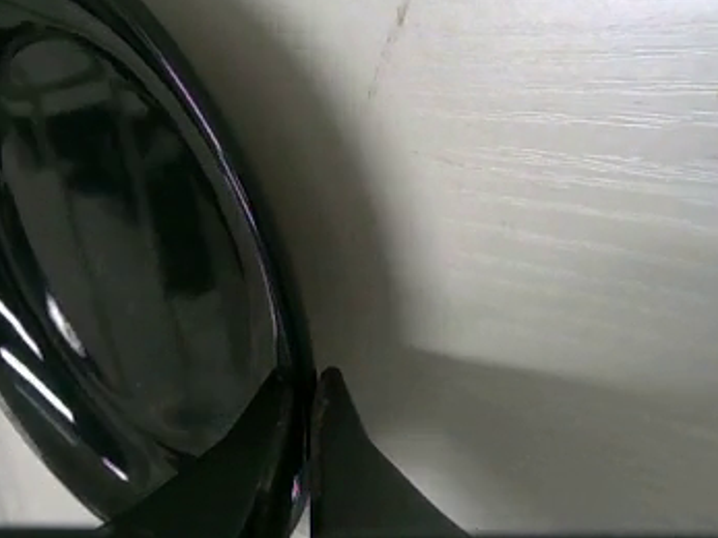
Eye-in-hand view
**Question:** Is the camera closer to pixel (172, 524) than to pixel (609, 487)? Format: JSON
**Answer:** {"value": true}

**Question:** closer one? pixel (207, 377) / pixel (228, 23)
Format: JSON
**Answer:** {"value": "pixel (228, 23)"}

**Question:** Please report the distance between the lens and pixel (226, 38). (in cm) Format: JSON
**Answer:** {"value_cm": 15.1}

